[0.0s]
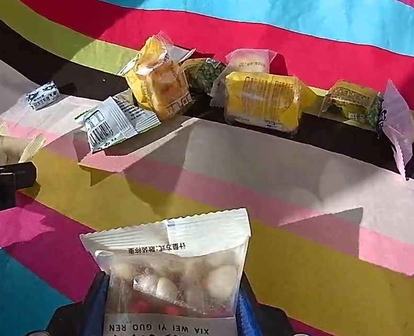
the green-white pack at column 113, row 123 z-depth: 23.6 centimeters
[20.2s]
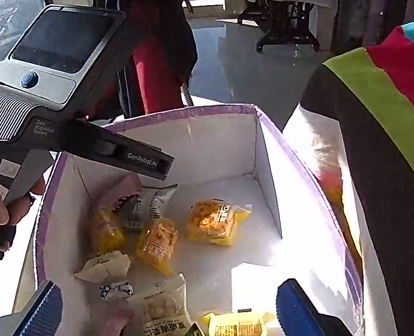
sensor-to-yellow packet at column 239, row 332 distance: 27.4 centimeters
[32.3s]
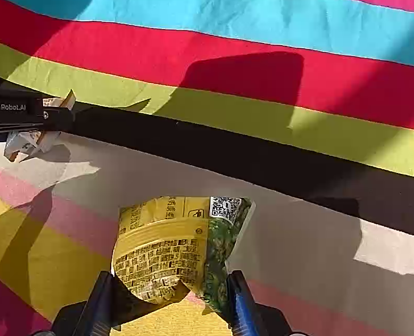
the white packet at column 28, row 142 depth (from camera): 22.6 centimeters
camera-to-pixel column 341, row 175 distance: 19.4 centimeters
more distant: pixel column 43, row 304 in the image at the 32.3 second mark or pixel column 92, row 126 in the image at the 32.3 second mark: pixel column 92, row 126 in the image at the 32.3 second mark
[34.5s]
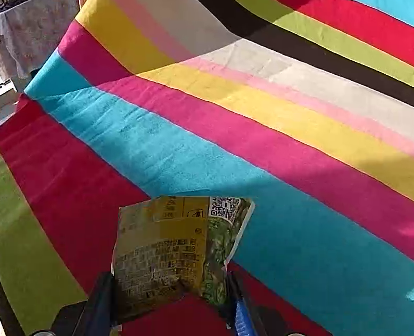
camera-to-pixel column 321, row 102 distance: 27.3 centimeters
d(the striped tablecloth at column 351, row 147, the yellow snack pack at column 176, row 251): 17.5 centimeters
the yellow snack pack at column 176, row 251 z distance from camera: 10.2 centimeters
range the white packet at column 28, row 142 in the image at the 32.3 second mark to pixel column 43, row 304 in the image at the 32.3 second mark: 14.0 centimeters
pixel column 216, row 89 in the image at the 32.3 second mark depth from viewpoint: 27.9 centimeters
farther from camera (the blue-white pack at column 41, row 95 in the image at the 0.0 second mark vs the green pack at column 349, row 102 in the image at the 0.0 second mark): the blue-white pack
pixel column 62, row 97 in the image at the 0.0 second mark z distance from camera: 33.1 centimeters
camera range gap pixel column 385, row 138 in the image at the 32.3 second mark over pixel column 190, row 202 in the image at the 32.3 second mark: 9.1 centimeters
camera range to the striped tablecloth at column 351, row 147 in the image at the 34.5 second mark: 22.3 centimeters
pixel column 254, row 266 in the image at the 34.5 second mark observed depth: 15.9 centimeters
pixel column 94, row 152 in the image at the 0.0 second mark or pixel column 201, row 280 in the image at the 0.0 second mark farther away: pixel column 94, row 152 in the image at the 0.0 second mark
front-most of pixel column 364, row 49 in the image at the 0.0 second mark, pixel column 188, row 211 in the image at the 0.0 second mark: pixel column 188, row 211 in the image at the 0.0 second mark
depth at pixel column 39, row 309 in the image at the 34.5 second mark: 14.8 centimeters
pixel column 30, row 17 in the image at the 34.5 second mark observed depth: 140.8 centimeters
